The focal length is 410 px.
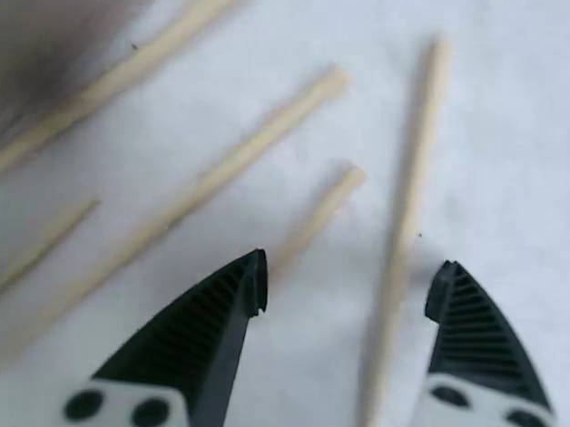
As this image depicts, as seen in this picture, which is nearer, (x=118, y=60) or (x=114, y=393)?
(x=114, y=393)

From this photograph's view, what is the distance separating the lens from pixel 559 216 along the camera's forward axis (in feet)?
0.409

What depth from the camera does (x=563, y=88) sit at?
11.3 centimetres

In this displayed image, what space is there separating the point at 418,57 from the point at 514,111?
3.1 centimetres

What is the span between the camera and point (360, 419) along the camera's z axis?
0.161 meters

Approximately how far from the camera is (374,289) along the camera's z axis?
0.143 metres

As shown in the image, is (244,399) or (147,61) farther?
(244,399)

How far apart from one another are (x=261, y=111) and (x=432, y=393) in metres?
0.089

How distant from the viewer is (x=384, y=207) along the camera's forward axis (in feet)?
0.433

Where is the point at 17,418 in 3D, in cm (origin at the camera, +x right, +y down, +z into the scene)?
(-12.5, 9.6, 19.1)

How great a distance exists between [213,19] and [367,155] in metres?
0.061

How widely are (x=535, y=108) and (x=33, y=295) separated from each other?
18.8 cm

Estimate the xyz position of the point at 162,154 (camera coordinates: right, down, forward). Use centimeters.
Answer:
(-4.1, -2.0, 13.6)

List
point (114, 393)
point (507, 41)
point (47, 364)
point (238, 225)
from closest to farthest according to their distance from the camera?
1. point (114, 393)
2. point (507, 41)
3. point (238, 225)
4. point (47, 364)

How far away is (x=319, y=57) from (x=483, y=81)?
46 mm

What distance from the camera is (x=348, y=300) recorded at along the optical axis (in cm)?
14.5

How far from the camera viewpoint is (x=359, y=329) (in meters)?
0.148

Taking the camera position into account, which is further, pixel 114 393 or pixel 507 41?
pixel 507 41

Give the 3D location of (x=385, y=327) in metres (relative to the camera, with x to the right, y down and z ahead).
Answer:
(0.035, 0.040, 0.147)

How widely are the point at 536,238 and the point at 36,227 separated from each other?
171 mm

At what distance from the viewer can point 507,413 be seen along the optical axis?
0.072 metres

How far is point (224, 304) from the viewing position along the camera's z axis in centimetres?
10.8

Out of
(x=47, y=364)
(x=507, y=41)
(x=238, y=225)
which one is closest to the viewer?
(x=507, y=41)
